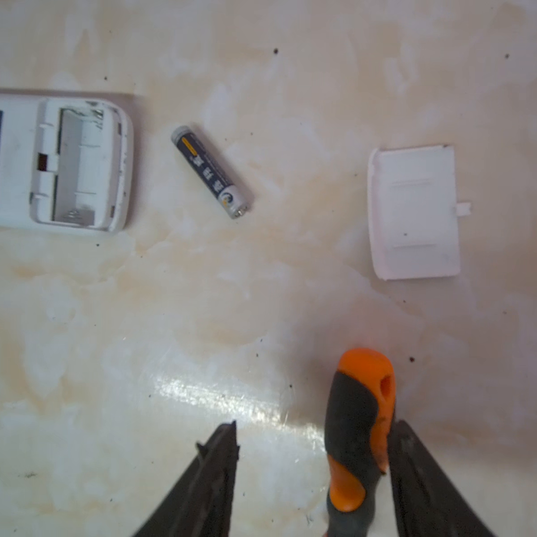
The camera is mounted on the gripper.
How far in the gripper's pointing direction does the white battery cover at (415, 211) lie beyond the fingertips? Use m.
=> 0.055 m
How far should I advance the hand so its fingertips are level with the orange-and-black screwdriver handle at (361, 428)? Use m.
=> 0.005 m
How far left/right must the TCP travel to sit in line with the white battery cover at (415, 211)? Use m.
=> 0.044 m to the right
gripper axis vs the orange-and-black screwdriver handle at (361, 428): inside 0.03 m? Return a boolean.
=> true
